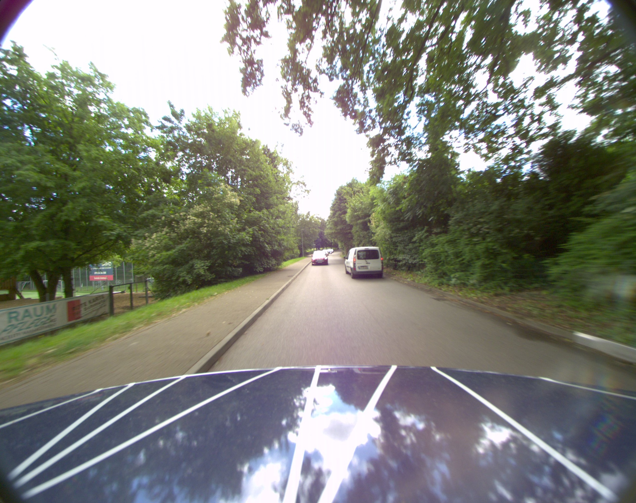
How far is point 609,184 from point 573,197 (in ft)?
7.89

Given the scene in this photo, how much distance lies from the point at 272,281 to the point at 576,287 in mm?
10881

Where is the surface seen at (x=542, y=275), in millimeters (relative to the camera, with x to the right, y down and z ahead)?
(6183, 591, 6189)

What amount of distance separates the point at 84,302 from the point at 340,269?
52.3ft

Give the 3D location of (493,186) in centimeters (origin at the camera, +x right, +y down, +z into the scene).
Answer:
(674, -262, 864)

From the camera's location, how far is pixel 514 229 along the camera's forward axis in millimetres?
5590

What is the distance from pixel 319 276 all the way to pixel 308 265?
11.2 meters

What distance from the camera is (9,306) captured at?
14645 millimetres

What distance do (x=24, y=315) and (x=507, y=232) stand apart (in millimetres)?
16911

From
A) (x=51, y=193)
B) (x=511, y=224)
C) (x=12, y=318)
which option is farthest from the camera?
(x=51, y=193)

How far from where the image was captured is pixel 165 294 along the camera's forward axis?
11882 millimetres

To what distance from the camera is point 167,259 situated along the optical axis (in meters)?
8.92

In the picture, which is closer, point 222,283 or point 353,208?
point 222,283

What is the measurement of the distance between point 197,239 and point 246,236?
2308mm

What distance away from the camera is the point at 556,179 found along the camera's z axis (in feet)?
21.8

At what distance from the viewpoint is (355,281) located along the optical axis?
11684 millimetres

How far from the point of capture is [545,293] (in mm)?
5284

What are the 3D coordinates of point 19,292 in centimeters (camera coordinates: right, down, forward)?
(-2272, 290, 1692)

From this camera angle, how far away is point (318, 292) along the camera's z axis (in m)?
9.35

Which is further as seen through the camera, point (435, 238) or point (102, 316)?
point (102, 316)

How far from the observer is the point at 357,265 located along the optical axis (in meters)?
11.2

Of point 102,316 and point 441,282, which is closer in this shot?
point 441,282

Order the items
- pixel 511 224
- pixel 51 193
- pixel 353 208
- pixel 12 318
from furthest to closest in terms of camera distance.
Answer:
1. pixel 353 208
2. pixel 51 193
3. pixel 12 318
4. pixel 511 224
